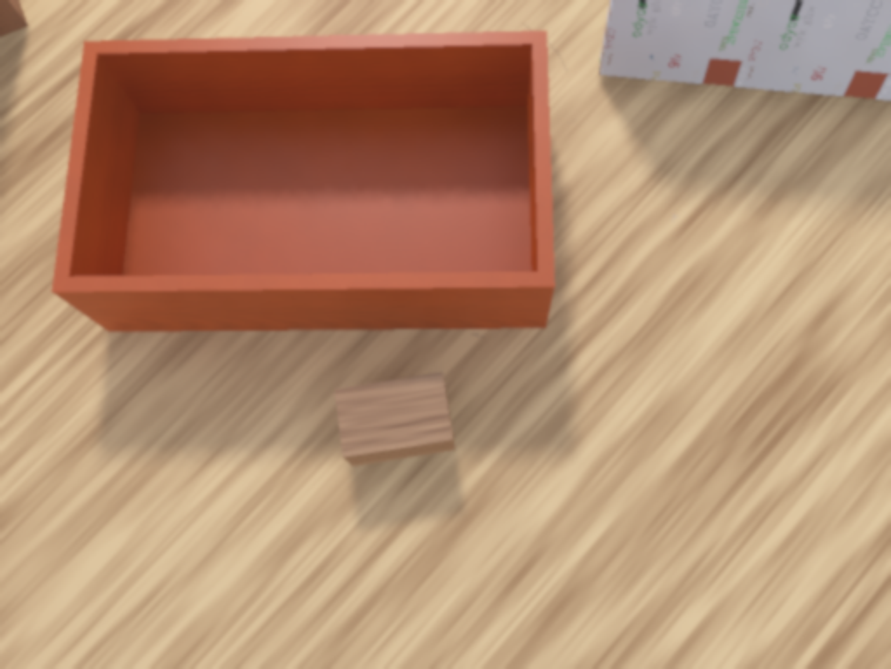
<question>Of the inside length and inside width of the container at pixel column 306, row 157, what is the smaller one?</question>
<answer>81 mm</answer>
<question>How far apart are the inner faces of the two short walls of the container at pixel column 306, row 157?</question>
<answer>149 mm</answer>
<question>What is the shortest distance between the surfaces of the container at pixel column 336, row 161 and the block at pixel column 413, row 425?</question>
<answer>21 mm</answer>
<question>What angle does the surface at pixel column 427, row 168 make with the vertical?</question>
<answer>90°</answer>
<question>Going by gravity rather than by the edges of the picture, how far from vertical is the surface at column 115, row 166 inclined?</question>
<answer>0°</answer>
